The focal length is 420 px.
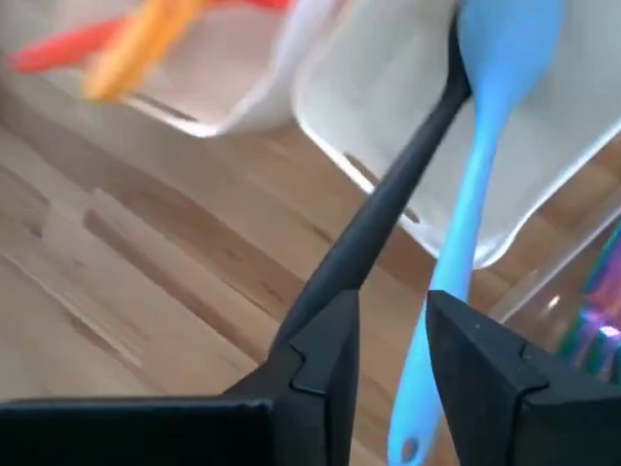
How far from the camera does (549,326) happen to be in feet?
0.850

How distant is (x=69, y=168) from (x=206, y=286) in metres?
0.172

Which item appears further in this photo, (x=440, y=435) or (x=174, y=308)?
(x=174, y=308)

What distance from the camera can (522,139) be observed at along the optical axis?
244mm

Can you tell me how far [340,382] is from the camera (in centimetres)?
6.8

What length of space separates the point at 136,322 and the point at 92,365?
0.084 meters

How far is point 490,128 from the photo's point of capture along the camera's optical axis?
0.658ft

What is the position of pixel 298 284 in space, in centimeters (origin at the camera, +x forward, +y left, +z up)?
(33.2, 0.9, -4.0)

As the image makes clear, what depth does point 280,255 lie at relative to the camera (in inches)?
13.12

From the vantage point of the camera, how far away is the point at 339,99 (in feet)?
0.722

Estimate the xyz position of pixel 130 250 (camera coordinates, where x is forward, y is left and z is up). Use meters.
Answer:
(0.396, 0.161, -0.016)

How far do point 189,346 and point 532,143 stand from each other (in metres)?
0.324

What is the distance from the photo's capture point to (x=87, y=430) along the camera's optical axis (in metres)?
0.037

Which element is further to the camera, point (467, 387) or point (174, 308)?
point (174, 308)

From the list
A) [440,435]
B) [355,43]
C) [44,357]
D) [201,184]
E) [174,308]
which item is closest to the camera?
[355,43]

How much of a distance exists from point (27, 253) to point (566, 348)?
0.489m

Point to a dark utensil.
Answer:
(388, 194)

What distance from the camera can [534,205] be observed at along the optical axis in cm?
23.8
